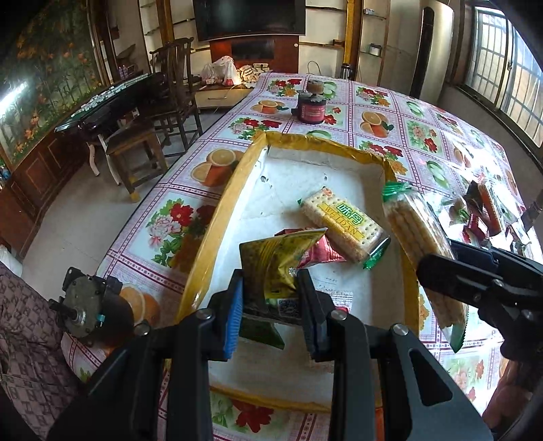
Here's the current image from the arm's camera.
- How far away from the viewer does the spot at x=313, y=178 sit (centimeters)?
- 27.9 cm.
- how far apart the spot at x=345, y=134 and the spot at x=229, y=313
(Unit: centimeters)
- 38.8 cm.
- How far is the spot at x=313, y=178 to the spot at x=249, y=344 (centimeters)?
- 21.9 cm.
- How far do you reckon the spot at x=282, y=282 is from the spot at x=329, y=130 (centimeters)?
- 36.3 cm.
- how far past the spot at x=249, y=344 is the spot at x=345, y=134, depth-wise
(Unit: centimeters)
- 20.6 cm.
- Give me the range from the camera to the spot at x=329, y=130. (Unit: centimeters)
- 37.3 cm.
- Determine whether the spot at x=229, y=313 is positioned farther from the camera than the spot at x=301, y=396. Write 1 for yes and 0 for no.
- 0
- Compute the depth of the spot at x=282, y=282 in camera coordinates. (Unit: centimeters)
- 10.4 cm.
